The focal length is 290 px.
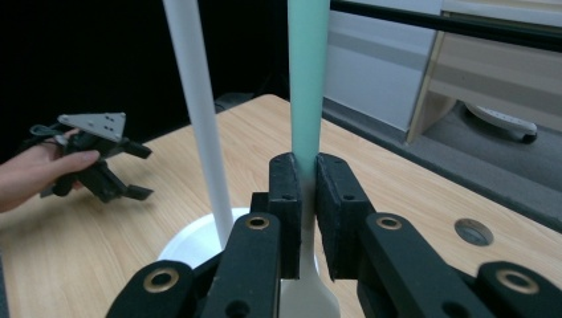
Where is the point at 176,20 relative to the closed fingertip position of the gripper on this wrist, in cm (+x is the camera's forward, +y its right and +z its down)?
(5.3, -6.9, -8.7)

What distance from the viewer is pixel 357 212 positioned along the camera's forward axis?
76 mm

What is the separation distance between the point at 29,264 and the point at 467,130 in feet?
6.73

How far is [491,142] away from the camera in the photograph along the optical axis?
1.66 metres

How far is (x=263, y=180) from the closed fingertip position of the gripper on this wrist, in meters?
0.40

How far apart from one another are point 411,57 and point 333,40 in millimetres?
493

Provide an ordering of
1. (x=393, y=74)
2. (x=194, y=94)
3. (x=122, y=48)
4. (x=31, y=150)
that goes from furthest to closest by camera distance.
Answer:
(x=393, y=74) → (x=122, y=48) → (x=31, y=150) → (x=194, y=94)

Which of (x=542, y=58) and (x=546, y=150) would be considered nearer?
(x=542, y=58)

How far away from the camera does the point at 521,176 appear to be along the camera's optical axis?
4.662 ft

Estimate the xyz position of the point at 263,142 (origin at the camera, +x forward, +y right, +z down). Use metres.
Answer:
(0.602, -0.036, -0.034)

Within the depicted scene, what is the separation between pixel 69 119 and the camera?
36.2 cm

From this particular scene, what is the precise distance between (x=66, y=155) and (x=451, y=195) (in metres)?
0.58

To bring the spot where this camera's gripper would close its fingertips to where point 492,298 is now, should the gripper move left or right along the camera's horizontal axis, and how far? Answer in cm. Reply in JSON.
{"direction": "right", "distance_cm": 3.0}

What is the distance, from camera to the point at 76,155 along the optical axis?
38.3cm

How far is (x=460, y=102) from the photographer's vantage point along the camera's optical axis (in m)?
2.00

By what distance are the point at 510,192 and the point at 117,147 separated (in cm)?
161.1

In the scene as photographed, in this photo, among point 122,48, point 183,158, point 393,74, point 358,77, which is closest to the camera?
point 183,158

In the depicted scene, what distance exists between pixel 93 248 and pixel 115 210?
0.235 ft

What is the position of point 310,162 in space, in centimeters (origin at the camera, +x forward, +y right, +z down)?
(10.0, 1.0, 0.1)

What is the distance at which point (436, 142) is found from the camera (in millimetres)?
1670

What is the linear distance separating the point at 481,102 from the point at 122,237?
57.96 inches

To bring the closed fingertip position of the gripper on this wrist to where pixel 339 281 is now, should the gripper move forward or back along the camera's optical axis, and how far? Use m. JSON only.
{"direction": "forward", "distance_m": 0.245}

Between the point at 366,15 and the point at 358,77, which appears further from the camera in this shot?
the point at 358,77

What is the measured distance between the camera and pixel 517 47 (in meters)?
1.11

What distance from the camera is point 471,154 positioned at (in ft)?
5.17

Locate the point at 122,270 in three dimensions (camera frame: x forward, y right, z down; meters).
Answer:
(0.377, -0.208, 0.148)

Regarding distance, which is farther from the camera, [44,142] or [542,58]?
[542,58]
